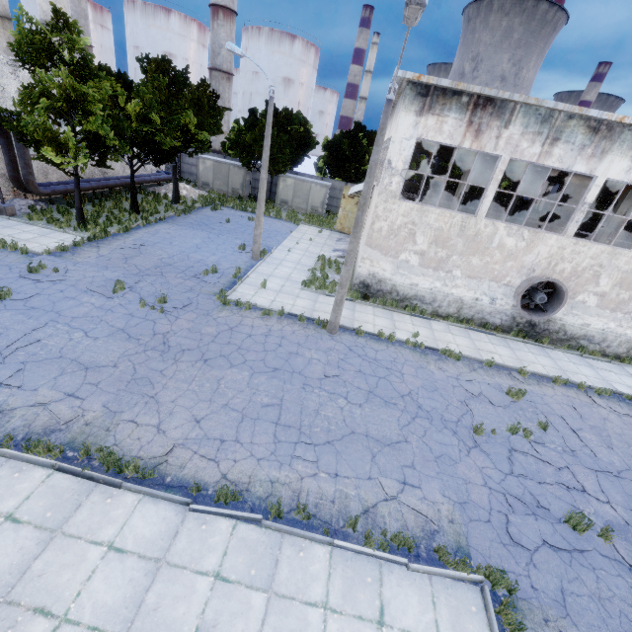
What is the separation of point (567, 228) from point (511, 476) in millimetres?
12006

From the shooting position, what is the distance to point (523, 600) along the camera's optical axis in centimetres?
620

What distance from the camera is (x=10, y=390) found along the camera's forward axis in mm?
8156

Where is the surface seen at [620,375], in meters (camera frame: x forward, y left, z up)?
(15.37, -14.81, -2.91)

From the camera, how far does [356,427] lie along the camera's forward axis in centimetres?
930

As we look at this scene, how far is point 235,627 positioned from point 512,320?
1729 centimetres

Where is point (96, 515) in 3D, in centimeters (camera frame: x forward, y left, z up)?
(609, 423, -385)

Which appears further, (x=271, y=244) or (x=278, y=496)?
(x=271, y=244)

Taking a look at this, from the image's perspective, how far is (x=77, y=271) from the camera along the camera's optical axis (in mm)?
14242

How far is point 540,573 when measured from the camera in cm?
671

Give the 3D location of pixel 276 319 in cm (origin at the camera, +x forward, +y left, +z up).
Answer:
(1385, 171, -15)

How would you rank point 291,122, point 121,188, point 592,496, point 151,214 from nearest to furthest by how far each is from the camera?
point 592,496 < point 151,214 < point 121,188 < point 291,122

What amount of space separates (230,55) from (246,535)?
91.6m

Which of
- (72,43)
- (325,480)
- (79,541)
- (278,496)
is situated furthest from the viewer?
(72,43)

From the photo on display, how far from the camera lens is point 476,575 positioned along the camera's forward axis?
6.31 meters

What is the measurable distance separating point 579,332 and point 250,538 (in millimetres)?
18641

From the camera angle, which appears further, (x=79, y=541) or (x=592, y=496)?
(x=592, y=496)

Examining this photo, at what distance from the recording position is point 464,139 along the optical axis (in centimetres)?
1356

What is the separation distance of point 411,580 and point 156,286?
13850 mm

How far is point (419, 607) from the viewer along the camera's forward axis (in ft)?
19.0

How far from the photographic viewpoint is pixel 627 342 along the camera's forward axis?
53.9 ft

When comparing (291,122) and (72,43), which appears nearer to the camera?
(72,43)

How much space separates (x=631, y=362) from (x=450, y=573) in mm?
17161
